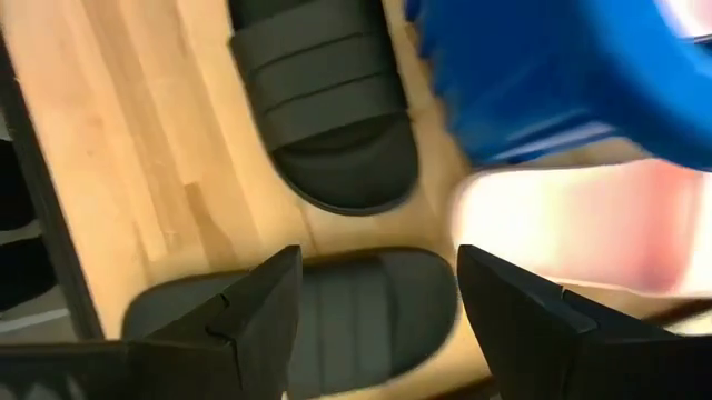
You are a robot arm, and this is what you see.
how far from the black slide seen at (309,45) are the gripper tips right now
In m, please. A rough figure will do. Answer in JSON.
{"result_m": 0.17}

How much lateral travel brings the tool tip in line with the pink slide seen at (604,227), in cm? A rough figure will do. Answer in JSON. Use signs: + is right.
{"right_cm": 19}

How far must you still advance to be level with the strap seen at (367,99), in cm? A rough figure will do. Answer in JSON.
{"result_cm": 14}

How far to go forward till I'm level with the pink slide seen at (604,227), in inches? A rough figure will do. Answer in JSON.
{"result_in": 6}

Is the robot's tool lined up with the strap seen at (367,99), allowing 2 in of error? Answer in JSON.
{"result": true}

